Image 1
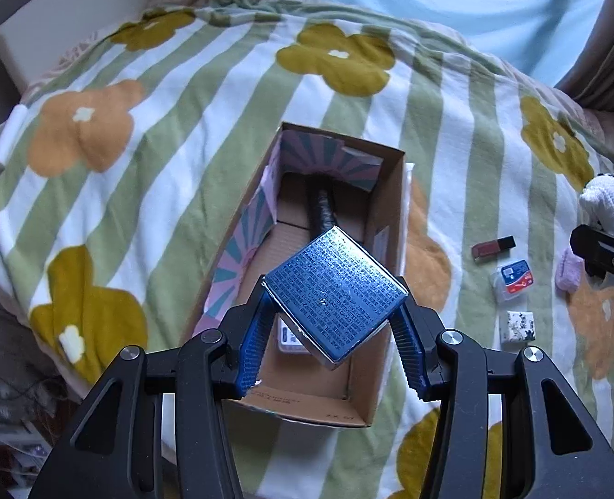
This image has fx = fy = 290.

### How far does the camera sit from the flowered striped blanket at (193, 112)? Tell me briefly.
About 442 millimetres.

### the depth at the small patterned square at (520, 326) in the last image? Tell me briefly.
Maybe 328 millimetres.

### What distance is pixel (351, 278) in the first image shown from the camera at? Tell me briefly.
Maybe 105 millimetres.

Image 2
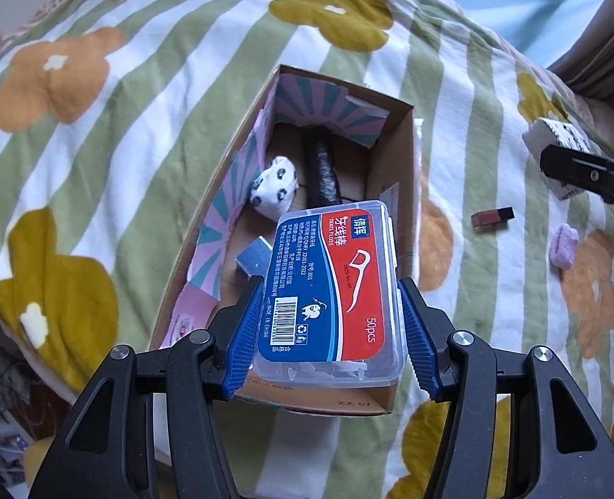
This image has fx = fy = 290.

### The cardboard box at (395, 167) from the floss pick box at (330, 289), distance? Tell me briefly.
approx 221 millimetres

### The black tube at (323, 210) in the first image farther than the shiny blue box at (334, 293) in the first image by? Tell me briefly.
279 millimetres behind.

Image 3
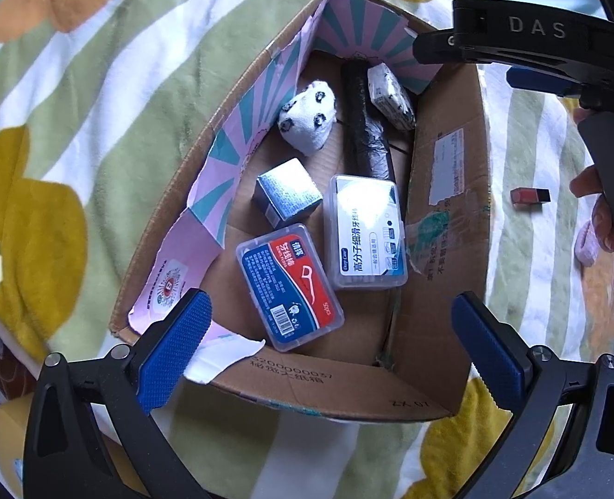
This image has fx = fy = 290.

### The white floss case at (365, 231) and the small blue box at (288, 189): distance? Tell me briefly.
~63 millimetres

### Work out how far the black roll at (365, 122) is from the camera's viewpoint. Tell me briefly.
240 millimetres.

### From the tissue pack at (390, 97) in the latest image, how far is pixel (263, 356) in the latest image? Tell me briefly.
Somewhere around 231 millimetres.

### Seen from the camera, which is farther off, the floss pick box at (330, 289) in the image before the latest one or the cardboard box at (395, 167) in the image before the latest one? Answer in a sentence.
The cardboard box lies farther out.

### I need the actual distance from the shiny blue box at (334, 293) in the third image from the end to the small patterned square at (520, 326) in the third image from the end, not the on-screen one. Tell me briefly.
Around 391 millimetres.

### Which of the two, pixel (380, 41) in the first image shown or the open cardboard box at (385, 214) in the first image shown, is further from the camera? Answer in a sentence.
Pixel (380, 41) in the first image shown is the farther one.

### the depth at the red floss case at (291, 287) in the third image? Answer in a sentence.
It's 191 millimetres away.

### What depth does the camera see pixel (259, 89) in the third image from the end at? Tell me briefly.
Maybe 456 millimetres.

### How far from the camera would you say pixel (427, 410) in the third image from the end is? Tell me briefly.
About 293 millimetres from the camera.

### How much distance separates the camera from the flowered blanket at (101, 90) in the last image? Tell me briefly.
196 millimetres from the camera.

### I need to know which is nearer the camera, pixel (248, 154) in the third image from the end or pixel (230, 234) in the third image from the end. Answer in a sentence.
Pixel (230, 234) in the third image from the end is closer.

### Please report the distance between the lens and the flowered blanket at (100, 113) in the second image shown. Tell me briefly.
Close to 286 millimetres.

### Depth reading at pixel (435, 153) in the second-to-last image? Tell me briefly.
390 millimetres or so.

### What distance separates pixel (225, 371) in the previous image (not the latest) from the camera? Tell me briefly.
Around 76 millimetres.

